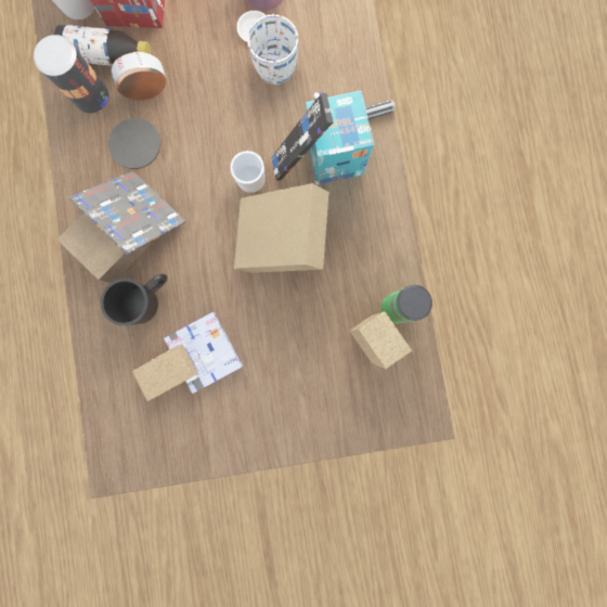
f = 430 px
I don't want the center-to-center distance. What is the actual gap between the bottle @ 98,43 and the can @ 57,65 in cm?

1.9

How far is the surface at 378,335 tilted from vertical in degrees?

90

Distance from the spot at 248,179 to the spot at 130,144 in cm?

22.3

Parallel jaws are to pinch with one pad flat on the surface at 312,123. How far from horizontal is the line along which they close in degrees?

26

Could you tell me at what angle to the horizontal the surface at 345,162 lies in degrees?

90

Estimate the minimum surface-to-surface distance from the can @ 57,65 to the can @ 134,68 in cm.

2.7

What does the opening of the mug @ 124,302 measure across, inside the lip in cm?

6.8

